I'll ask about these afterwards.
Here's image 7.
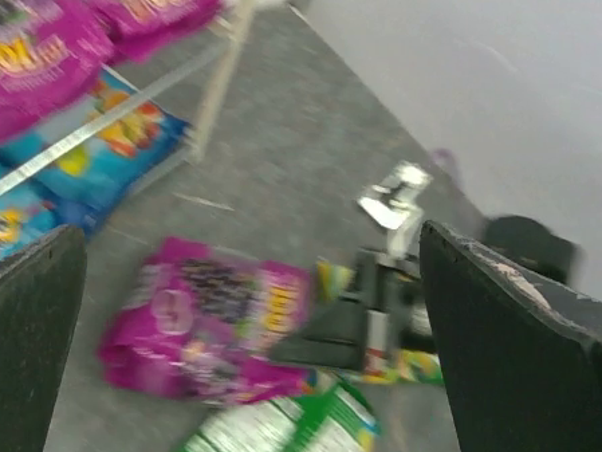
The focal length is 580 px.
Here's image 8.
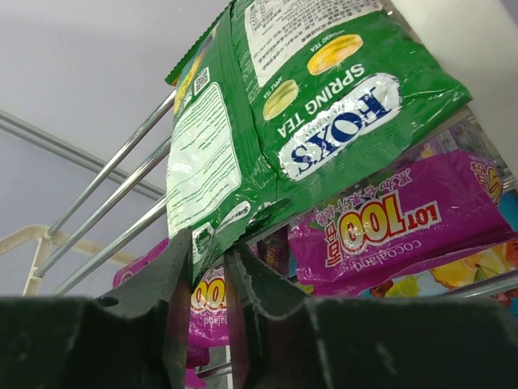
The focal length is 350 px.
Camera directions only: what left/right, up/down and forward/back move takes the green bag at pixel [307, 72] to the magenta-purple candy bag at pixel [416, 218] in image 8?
3in to the right, then 2in down, then 3in forward

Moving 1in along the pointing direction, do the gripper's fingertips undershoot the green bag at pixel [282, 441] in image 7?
yes

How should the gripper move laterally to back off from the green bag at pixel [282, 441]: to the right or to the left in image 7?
left

